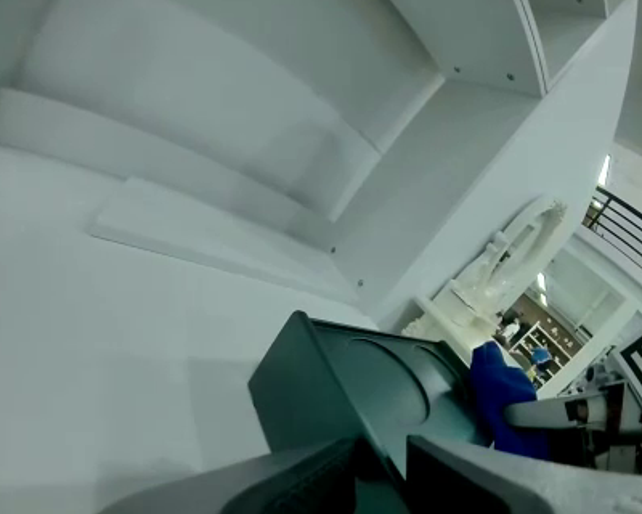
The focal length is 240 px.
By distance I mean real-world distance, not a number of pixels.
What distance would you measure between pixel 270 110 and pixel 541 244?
1508 mm

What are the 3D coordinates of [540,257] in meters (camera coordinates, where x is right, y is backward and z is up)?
(1.316, -1.131, 0.074)

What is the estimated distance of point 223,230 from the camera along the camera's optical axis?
0.376 meters

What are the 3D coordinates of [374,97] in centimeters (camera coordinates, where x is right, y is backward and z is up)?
(9.6, -48.0, 33.9)

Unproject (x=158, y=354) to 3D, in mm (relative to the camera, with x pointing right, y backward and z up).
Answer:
(-122, -158, -63)

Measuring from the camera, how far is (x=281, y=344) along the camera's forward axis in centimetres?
15.4

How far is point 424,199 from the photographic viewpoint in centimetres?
41.3

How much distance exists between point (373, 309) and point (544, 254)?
1.486 meters

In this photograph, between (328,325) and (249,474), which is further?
(328,325)

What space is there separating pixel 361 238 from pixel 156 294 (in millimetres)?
382

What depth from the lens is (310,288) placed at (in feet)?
1.235

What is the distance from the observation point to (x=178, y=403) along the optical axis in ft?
0.440

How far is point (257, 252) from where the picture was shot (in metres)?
0.374

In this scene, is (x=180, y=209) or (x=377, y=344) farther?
(x=180, y=209)

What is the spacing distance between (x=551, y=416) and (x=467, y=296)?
2.995 ft

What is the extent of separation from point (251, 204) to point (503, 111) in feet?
1.592

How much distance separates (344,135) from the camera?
0.505 meters

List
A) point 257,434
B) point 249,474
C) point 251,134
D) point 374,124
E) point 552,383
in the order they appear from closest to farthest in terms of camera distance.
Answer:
1. point 249,474
2. point 257,434
3. point 251,134
4. point 374,124
5. point 552,383

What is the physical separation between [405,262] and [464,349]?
0.554 meters

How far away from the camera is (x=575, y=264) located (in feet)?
7.393

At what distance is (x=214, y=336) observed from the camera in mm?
203

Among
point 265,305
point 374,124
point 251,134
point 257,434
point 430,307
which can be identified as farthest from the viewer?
point 430,307

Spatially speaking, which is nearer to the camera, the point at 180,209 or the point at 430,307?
the point at 180,209
